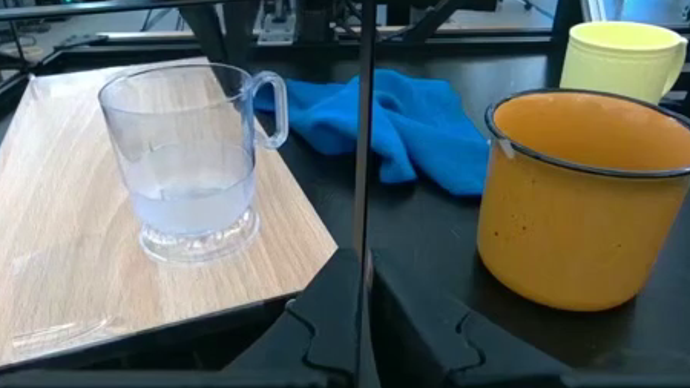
**Would the yellow mug @ 626,54 appear on the left or right if this photo were shown unmirrored?**
Right.

**Cropping in from just one edge, from which edge, top or bottom, would the yellow mug @ 626,54 survive longer than the orange mug @ 545,241?**
Bottom.

**I want to add a text label beside the yellow mug @ 626,54 on its side away from the gripper. Should it go to the right or left of the yellow mug @ 626,54?**
Right.

